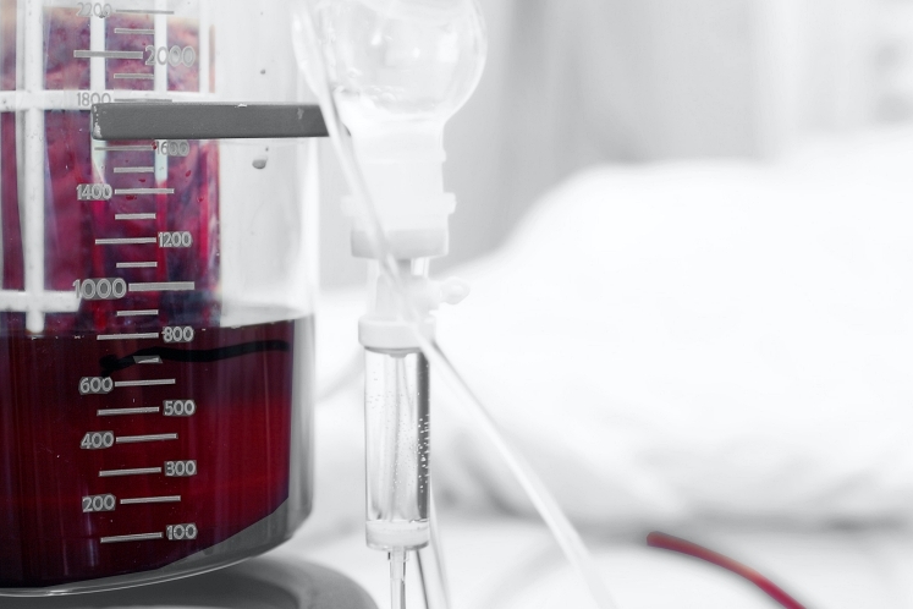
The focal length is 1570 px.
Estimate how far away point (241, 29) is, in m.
0.538
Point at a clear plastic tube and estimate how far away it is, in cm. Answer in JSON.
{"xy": [395, 451], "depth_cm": 49.9}
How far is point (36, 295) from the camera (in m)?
0.505
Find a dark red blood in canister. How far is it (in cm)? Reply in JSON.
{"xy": [45, 471], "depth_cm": 50.1}
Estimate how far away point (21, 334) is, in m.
0.501
